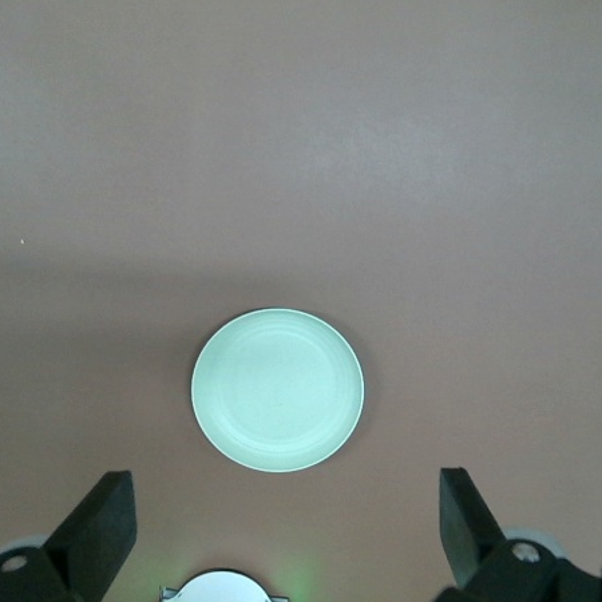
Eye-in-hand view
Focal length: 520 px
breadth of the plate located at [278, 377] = 22.2 cm
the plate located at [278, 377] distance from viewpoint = 68.6 cm
